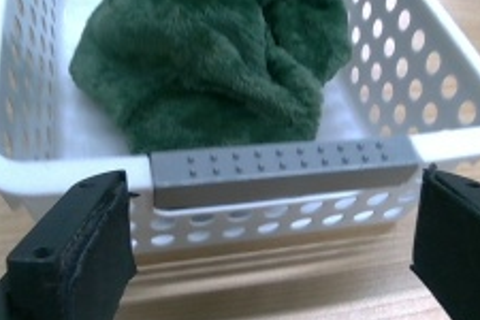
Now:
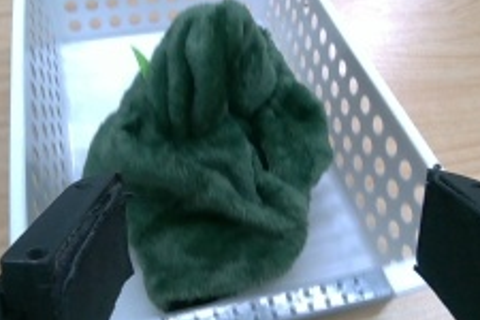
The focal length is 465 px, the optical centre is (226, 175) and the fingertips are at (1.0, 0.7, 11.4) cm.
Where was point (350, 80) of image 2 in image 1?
out of view
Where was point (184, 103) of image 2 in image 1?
out of view
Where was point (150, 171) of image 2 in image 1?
[149, 23]
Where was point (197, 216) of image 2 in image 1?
[197, 92]
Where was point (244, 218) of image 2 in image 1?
[250, 91]
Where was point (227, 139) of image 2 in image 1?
out of view
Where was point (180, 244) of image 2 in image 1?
[175, 117]
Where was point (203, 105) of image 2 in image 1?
out of view
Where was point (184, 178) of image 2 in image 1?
[187, 31]
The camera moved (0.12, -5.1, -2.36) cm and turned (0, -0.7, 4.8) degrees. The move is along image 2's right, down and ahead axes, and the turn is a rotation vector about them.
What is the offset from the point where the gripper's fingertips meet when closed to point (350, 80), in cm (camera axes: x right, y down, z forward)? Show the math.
Match in image 1: out of view, so can't triangulate
Depth by eye ≈ 24.5 cm
Right of the camera = (x - centre x) * depth / focal length = (350 - 226) * 24.5 / 465 = 6.5 cm
Down from the camera = (y - centre y) * depth / focal length = (80 - 175) * 24.5 / 465 = -5.0 cm
Offset = (right, down, depth) - fingertips = (6.5, -5.0, 24.5) - (1.0, 0.7, 11.4) = (5.5, -5.7, 13.1) cm
Between the fingers? no
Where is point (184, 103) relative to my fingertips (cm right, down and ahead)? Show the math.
Match in image 1: out of view, so can't triangulate
Depth by eye ≈ 20.0 cm
Right of the camera = (x - centre x) * depth / focal length = (184 - 226) * 20.0 / 465 = -1.8 cm
Down from the camera = (y - centre y) * depth / focal length = (103 - 175) * 20.0 / 465 = -3.1 cm
Offset = (right, down, depth) - fingertips = (-1.8, -3.1, 20.0) - (1.0, 0.7, 11.4) = (-2.8, -3.8, 8.6) cm
Between the fingers? no
